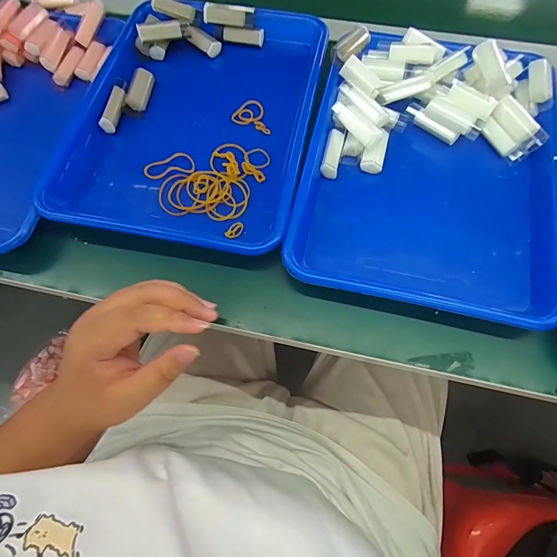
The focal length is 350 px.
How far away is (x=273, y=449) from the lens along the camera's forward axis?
15.69 inches

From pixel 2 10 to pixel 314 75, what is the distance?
1.230 ft

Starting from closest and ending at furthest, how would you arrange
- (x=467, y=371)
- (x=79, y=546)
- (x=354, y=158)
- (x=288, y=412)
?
(x=79, y=546) → (x=467, y=371) → (x=354, y=158) → (x=288, y=412)

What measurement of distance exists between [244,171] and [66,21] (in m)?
0.311

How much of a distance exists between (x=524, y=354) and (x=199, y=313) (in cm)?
28.3

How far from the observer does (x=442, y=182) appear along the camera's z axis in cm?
37.3

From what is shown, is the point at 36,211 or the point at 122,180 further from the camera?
the point at 122,180

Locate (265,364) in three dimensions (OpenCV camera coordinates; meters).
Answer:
(-0.022, 0.142, 0.574)

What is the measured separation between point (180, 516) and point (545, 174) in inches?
17.19

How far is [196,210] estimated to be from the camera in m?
0.359

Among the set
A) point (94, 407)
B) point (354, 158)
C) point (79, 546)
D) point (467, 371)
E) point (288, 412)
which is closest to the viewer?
point (79, 546)

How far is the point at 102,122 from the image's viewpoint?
387 mm

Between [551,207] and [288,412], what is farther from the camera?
[288,412]

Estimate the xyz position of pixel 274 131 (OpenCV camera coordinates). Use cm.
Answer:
(-0.5, -16.7, 39.6)

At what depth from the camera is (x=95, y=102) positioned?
1.281 feet

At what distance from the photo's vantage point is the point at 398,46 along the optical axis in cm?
38.4

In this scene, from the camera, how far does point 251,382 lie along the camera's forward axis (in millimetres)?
523

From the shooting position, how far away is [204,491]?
0.261 meters

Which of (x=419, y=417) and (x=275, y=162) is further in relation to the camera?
(x=419, y=417)

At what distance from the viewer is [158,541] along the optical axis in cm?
21.5

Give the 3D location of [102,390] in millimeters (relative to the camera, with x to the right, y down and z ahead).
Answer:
(-125, 80, 251)

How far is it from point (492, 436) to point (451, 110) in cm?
99.8

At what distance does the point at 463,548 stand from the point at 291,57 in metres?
0.773
